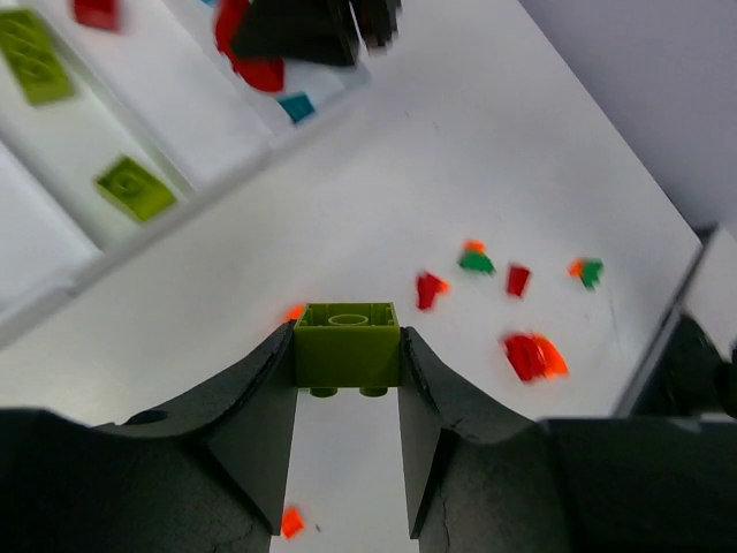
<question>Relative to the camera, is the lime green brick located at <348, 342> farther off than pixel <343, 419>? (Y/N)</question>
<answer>N.</answer>
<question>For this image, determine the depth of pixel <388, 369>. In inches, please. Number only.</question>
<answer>5.2</answer>
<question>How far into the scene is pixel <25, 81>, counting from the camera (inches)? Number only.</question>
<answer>12.6</answer>
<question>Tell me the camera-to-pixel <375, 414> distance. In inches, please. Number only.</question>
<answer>15.4</answer>
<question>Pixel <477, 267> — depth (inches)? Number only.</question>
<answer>18.0</answer>
